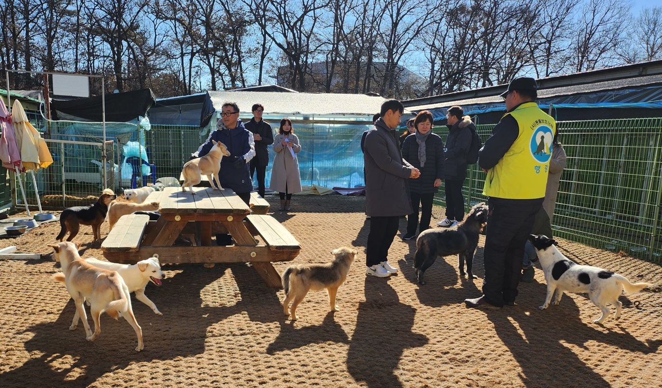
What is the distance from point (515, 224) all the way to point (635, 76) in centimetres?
855

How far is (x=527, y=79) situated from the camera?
3.94m

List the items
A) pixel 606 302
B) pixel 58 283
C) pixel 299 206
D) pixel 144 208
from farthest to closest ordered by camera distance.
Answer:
pixel 299 206, pixel 144 208, pixel 58 283, pixel 606 302

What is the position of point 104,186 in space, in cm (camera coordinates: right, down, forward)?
(-471, -15, 922)

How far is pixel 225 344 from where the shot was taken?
343 centimetres

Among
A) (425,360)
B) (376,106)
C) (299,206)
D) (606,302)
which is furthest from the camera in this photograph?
(376,106)

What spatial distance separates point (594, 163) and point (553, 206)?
1978mm

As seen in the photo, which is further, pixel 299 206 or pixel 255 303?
pixel 299 206

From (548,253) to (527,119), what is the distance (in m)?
1.42

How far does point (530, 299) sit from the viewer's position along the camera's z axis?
4645 mm

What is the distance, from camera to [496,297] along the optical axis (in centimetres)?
427

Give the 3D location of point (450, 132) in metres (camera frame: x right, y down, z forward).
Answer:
(2.03, -1.05, 7.52)

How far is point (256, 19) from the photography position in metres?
27.5

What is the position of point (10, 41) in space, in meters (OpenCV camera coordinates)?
(-17.04, -8.11, 23.58)

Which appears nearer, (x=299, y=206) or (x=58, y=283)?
(x=58, y=283)

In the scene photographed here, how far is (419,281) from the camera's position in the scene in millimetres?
5117

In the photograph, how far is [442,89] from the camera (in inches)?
1222

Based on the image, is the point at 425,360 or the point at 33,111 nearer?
the point at 425,360

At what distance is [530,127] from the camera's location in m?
3.88

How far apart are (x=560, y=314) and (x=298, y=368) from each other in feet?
8.74

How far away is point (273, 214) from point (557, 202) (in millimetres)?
5536

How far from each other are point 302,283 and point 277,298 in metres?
0.75

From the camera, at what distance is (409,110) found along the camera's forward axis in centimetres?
1514
